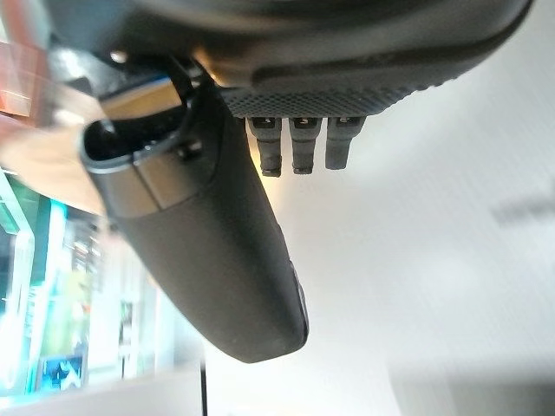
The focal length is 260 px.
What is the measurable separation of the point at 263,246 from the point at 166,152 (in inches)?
1.46

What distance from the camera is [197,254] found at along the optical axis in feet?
0.206

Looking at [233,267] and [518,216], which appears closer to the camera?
[233,267]

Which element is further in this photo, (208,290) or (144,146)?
(208,290)

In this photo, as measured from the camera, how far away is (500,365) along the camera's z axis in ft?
0.535

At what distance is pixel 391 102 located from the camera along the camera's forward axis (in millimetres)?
72

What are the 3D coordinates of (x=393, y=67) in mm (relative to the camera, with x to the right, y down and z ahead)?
(22, -29, 50)

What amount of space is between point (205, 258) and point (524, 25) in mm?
308

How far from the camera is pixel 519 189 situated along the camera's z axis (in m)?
0.182

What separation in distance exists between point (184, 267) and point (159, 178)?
0.024 m

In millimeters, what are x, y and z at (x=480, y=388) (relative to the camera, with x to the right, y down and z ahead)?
(130, 110, 166)

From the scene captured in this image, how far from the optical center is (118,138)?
49 mm

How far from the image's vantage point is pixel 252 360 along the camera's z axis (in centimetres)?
10.0

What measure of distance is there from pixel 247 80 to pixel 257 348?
8.7 cm

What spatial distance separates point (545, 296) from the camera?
0.157 m

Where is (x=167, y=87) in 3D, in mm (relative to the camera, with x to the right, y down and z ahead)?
(-19, -22, 46)

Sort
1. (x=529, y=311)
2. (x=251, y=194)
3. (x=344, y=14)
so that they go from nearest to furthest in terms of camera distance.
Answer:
1. (x=344, y=14)
2. (x=251, y=194)
3. (x=529, y=311)

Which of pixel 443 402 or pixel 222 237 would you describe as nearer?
pixel 222 237

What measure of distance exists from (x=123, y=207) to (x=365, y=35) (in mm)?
55

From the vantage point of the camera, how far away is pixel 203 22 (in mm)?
41

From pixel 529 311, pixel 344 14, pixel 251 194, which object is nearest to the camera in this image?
pixel 344 14

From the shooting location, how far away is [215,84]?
54mm

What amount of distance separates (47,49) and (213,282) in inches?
2.25
